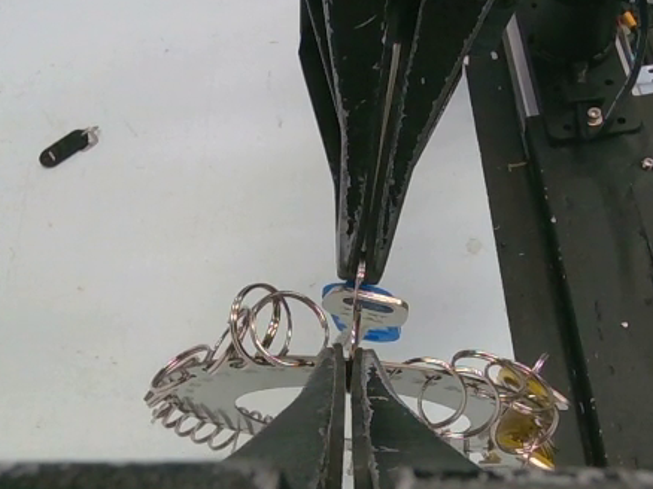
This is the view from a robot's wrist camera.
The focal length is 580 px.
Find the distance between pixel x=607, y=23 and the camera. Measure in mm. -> 441
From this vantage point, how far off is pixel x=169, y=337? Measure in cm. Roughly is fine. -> 43
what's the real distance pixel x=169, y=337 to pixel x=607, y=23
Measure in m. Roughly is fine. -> 0.41
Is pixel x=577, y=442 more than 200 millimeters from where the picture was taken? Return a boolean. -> True
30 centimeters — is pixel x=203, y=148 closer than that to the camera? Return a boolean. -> False
